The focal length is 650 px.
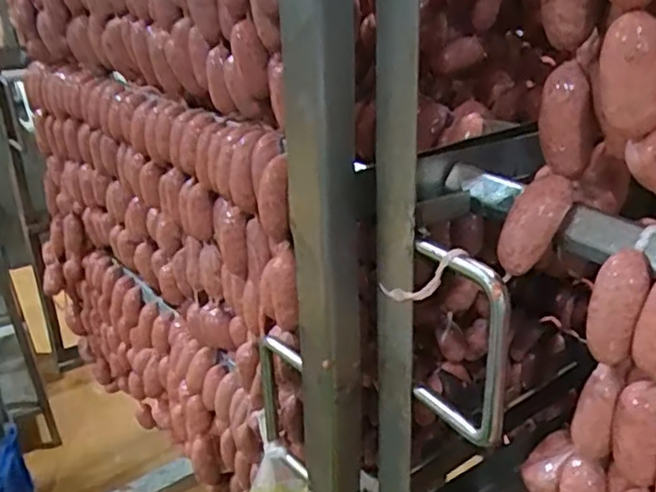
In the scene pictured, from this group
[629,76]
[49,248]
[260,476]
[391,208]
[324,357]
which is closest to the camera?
[629,76]

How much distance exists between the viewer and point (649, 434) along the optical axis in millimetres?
351

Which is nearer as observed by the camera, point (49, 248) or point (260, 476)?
point (260, 476)

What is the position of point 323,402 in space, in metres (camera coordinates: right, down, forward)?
(-0.004, 0.129, 0.537)

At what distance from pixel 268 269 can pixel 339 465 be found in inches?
7.37

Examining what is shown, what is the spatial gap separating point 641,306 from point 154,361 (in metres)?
0.790

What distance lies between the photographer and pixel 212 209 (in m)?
0.687

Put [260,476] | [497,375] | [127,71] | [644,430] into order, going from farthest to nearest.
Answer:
1. [127,71]
2. [260,476]
3. [497,375]
4. [644,430]

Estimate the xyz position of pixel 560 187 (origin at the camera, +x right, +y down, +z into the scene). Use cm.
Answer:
(14.4, -3.6, 39.3)

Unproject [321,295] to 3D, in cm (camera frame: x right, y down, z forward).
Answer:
(-0.5, 3.8, 49.1)

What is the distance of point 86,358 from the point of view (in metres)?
1.356

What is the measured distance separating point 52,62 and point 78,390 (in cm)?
160.8

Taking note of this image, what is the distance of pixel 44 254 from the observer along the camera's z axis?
1226 mm

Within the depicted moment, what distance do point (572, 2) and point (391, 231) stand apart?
0.598ft

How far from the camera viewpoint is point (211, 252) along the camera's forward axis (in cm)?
75.1

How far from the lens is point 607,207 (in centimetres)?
40.7

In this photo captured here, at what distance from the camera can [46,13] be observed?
2.987ft

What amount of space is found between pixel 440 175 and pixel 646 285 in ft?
0.576

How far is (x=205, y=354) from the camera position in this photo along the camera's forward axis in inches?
33.01

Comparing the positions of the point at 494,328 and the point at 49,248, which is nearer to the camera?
the point at 494,328

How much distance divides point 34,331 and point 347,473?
6.902 feet

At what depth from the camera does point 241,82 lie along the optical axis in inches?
22.14

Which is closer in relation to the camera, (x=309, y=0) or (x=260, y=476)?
(x=309, y=0)
